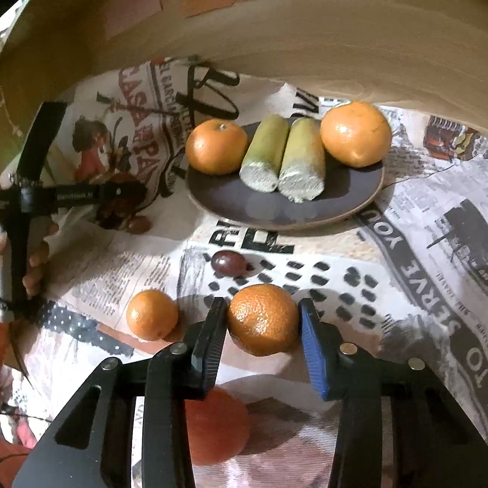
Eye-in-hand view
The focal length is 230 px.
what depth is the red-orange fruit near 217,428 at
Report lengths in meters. I'd estimate 0.073 m.
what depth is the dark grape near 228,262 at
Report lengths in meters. I'd estimate 0.156 m.
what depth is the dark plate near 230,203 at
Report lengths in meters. I'd estimate 0.196 m.
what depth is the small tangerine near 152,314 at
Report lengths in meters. I'd estimate 0.122 m.
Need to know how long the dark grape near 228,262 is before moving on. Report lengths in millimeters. I'd say 27 mm.
